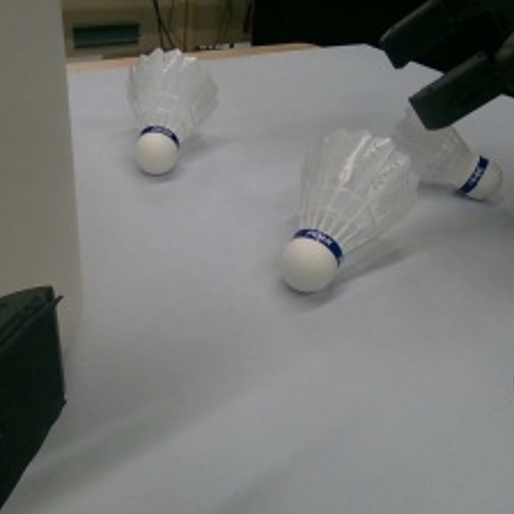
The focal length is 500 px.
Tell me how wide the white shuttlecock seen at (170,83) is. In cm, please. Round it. 5 centimeters
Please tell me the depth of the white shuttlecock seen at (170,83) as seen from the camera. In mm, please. 315 millimeters
